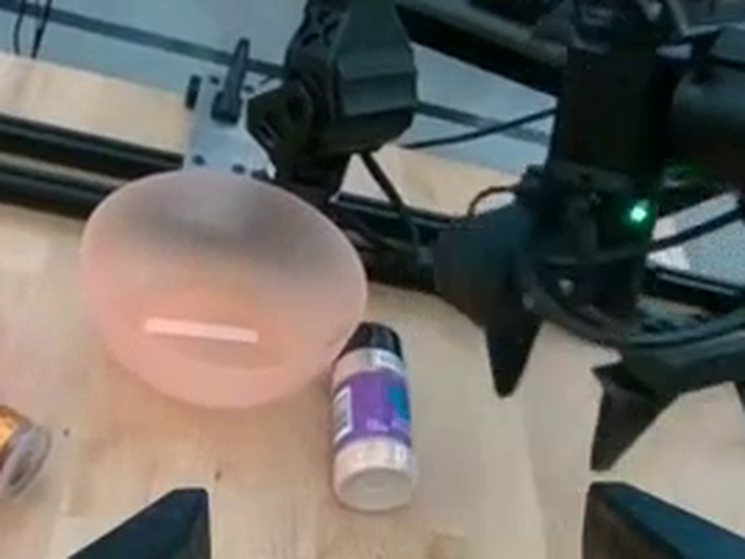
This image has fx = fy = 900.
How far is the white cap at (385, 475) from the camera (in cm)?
51.1
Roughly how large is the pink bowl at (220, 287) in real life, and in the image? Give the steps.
Physical size ≈ 17.0 cm
Opposite edges: (93, 211), (334, 361)
Size in the image = √((334 − 93)² + (361 − 211)²) = 284 px
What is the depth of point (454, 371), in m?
0.620
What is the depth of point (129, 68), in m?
2.298
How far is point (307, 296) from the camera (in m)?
0.586
